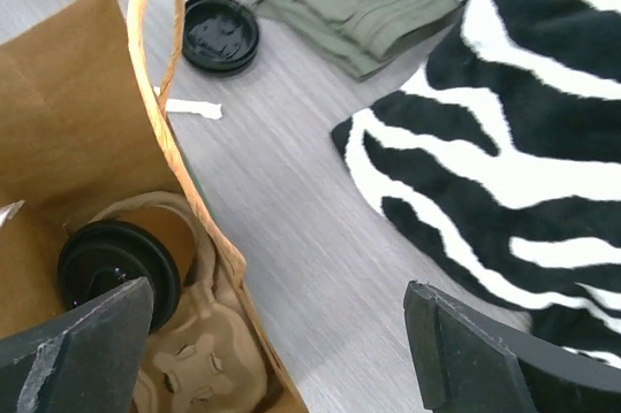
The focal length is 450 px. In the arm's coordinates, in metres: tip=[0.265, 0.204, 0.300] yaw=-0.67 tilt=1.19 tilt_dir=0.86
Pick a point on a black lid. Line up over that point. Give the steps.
Black lid: pixel (220, 27)
Going straight down, the gripper lands at: (258, 348)
Gap right in the image ≈ -0.050 m
Gap up in the image ≈ 0.345 m
Image right, in the arm's axes = (cos(yaw), sin(yaw)) = (cos(-0.67), sin(-0.67)) = (0.784, -0.621)
Image up, in the arm's axes = (-sin(yaw), cos(yaw)) = (0.621, 0.784)
Move = gap right * image right + gap up * image up = -0.050 * (0.784, -0.621) + 0.345 * (0.621, 0.784) = (0.175, 0.302) m
Goal = tip + move = (0.265, 0.204) + (0.175, 0.302) = (0.440, 0.506) m
Length of the move = sqrt(0.175^2 + 0.302^2) = 0.349 m
Lined up before the move (within 0.02 m)? 0.349 >= 0.02, so no
